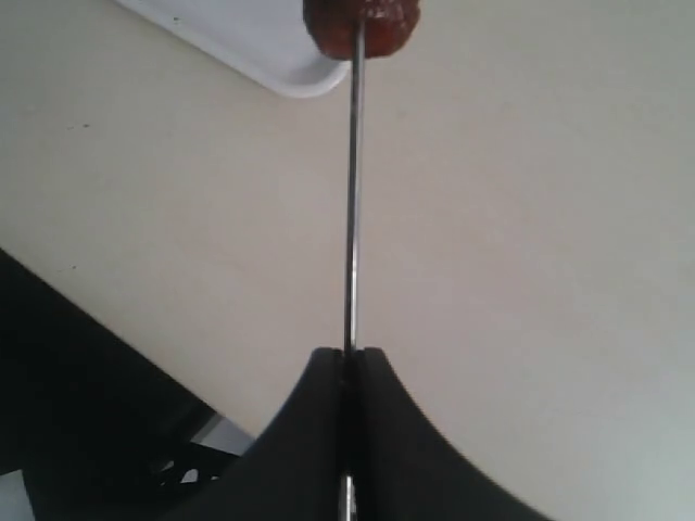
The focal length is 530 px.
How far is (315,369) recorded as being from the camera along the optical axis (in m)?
0.103

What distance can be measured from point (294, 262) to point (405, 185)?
0.078 meters

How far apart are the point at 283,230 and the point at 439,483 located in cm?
24.8

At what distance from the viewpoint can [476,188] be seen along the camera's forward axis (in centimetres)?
30.8

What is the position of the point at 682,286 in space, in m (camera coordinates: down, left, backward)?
(0.026, -0.192, -0.308)

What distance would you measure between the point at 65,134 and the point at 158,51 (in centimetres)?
7.1

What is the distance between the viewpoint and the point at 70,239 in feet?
1.016

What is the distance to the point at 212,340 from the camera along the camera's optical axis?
0.311 m

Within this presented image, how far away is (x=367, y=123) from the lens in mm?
306

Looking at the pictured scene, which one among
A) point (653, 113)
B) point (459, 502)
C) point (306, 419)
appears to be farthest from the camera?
point (653, 113)

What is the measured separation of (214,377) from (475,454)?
157 mm

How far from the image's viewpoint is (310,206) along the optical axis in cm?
30.9

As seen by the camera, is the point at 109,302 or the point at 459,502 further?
the point at 109,302

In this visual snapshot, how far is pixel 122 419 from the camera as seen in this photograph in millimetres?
383

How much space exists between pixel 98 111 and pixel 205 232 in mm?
92

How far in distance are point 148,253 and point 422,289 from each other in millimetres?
160

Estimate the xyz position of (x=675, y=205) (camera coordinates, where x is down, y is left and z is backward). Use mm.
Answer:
(-19, -188, -308)

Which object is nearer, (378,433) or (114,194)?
(378,433)

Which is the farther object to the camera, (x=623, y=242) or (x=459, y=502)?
(x=623, y=242)

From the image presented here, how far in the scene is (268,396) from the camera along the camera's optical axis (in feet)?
1.021

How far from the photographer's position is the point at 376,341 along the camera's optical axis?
311 mm

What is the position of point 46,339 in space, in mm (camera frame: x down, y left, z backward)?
(59, 177, -320)

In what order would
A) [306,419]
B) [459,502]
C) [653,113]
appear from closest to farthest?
[459,502]
[306,419]
[653,113]
